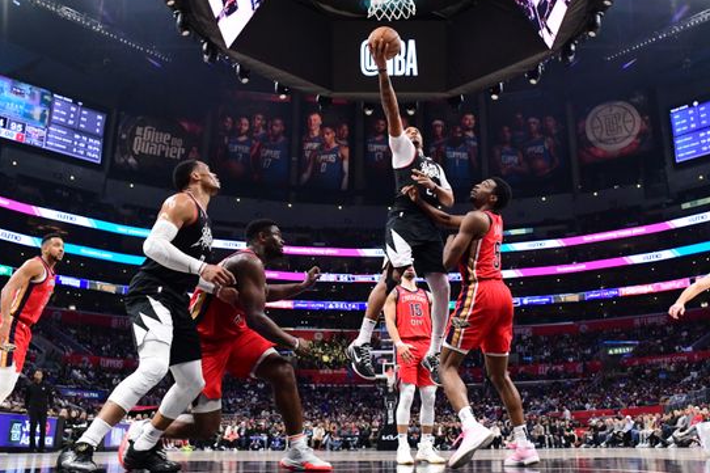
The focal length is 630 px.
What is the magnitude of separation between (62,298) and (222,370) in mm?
38502

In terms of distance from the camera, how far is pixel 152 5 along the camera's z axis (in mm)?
35197

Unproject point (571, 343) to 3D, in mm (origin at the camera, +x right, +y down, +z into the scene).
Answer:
(14261, 7054, 40567)

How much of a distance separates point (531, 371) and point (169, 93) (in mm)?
29116

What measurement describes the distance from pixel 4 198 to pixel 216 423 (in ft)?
115

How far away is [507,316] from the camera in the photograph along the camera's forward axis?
17.3 ft

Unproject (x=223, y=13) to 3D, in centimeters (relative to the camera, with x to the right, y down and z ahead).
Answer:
(-162, -277, 787)

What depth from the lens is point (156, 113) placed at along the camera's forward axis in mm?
42253

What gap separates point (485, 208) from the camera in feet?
18.3

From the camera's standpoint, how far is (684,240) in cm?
3893

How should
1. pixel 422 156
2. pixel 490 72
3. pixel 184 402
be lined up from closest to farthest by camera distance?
pixel 184 402 < pixel 422 156 < pixel 490 72

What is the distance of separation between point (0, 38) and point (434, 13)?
34.0 metres

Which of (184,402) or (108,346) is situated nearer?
(184,402)

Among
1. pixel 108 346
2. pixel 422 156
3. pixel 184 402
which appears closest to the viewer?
pixel 184 402

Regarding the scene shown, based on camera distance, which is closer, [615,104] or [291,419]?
[291,419]

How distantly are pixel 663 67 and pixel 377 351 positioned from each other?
85.9 feet

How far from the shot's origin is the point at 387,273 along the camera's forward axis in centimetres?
597

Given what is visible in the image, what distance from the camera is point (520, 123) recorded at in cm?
4371

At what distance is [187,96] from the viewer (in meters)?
42.2

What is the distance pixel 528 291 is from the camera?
145 ft

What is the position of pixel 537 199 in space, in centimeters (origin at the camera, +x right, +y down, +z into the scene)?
(1340, -269, 4515)

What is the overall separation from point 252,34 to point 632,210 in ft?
128

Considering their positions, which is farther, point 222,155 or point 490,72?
point 222,155
